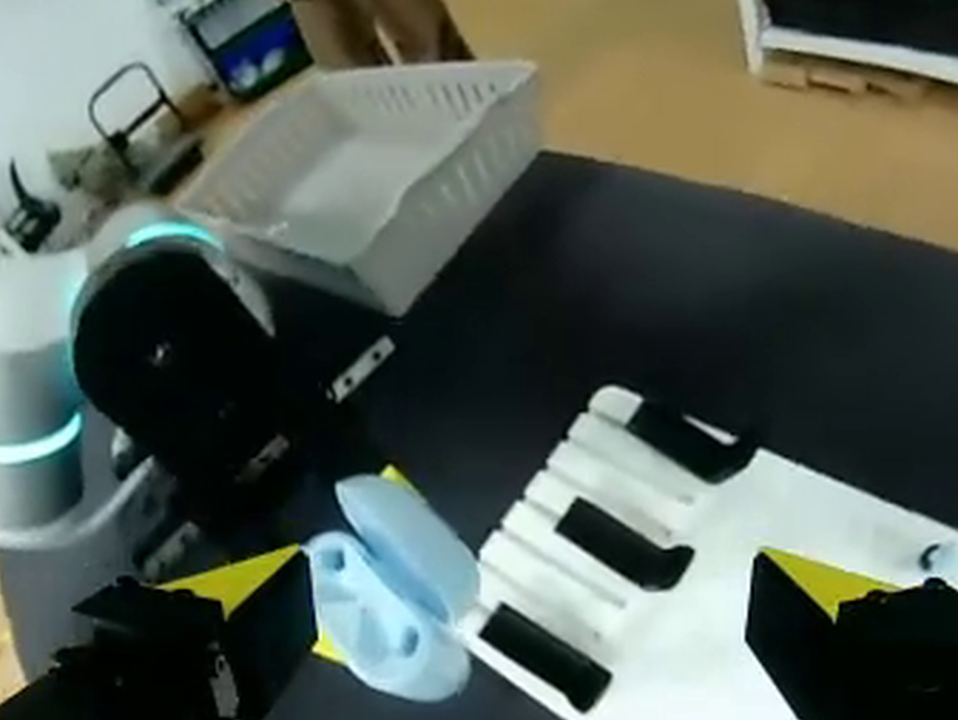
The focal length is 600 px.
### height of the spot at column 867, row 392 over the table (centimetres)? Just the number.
0.0

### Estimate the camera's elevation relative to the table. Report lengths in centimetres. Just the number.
28.2

